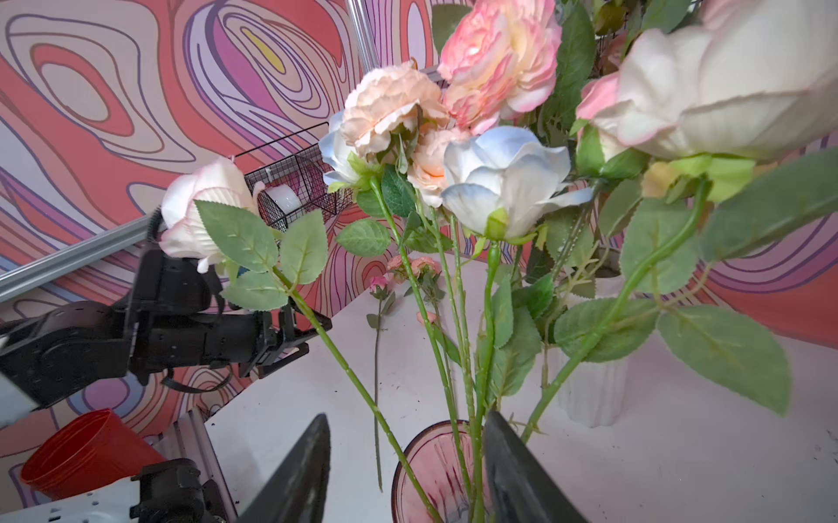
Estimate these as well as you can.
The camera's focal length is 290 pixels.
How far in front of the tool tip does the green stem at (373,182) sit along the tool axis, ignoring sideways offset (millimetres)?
201 mm.
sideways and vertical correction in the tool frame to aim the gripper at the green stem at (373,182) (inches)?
0.9 in left; 1.1 in up.
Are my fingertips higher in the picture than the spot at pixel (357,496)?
Yes.
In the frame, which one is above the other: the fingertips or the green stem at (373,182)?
The green stem at (373,182).
